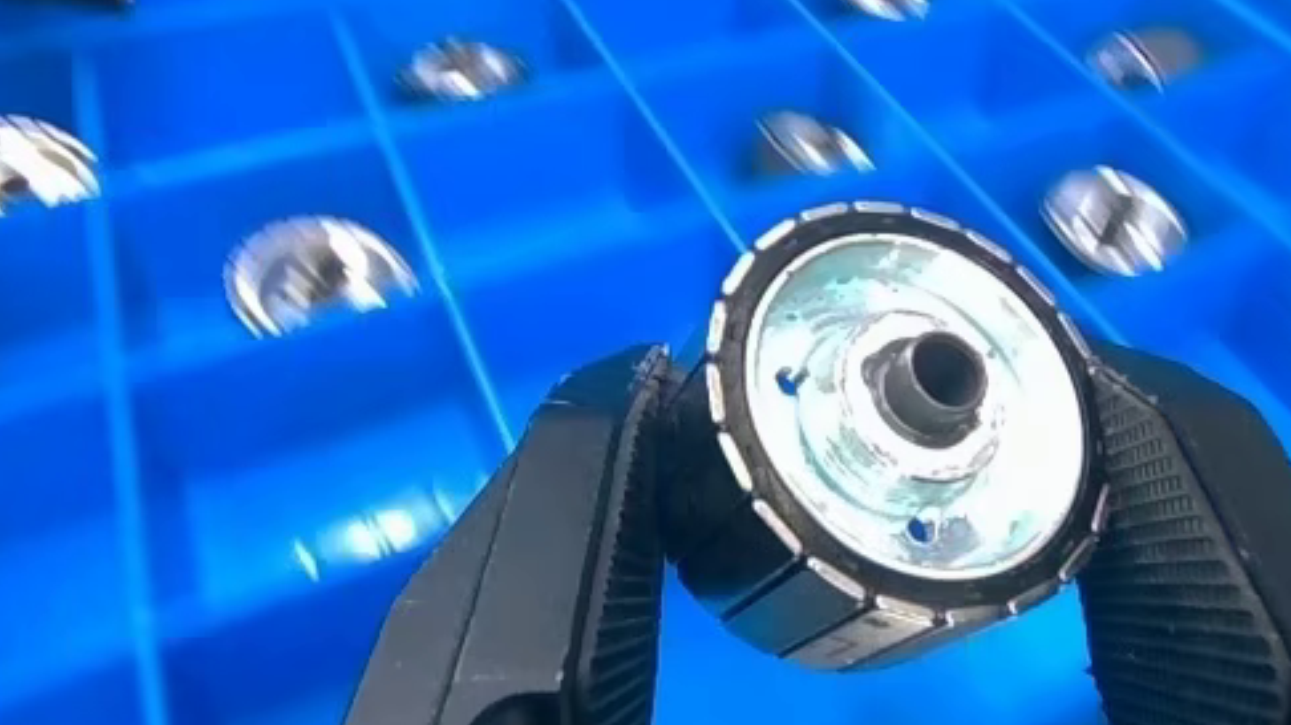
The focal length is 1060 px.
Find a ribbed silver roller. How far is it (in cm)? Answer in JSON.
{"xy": [885, 487], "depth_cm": 8.3}
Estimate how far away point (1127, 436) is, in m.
0.086
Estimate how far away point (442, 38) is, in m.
0.251
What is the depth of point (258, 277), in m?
0.202
